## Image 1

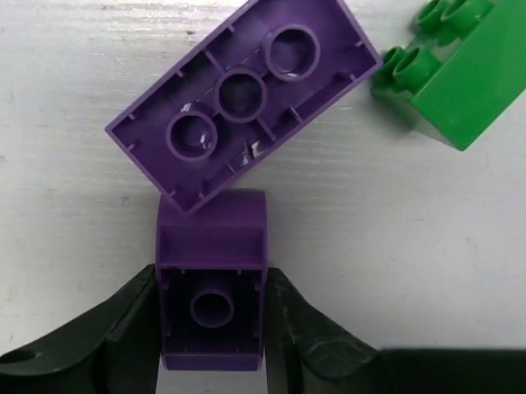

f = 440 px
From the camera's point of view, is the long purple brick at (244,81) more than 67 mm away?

Yes.

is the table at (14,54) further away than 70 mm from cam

Yes.

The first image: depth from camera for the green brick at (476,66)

105 mm.

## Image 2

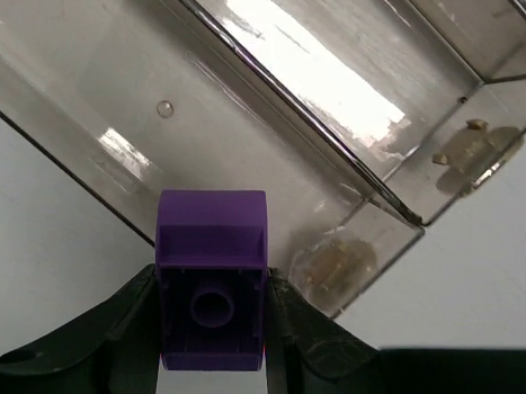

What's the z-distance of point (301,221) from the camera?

238 mm.

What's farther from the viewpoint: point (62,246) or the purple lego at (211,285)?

Point (62,246).

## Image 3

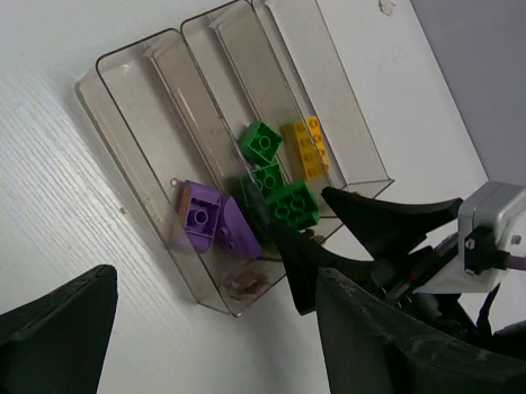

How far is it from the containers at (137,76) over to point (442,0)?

433 mm.

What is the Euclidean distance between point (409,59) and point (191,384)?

499 mm.

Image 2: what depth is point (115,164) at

227 mm.

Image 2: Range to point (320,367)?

66 mm.

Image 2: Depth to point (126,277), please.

238 mm.

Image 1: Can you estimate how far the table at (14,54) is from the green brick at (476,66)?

121 mm.

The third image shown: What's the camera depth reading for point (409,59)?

623 mm.

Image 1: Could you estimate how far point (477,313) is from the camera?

164 mm.

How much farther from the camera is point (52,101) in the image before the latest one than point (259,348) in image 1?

84 mm.

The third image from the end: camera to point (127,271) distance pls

148 mm.

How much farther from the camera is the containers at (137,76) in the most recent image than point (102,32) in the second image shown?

177 mm.

